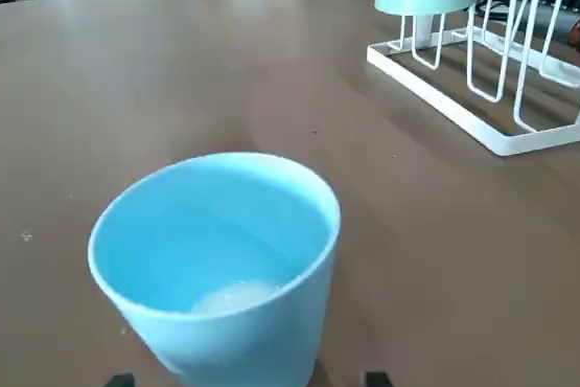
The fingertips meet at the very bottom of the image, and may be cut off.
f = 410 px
Figure out the three-component gripper-frame offset to the blue cup at [213, 251].
left: 1.8 cm, up: 4.5 cm, forward: 2.2 cm
Tell me how much farther the gripper must advance to line up with the white rack at [550, 136].
about 13.9 cm
Gripper-to-white rack at [550, 136] alignment offset, please.
right: 20.0 cm, up: 10.8 cm
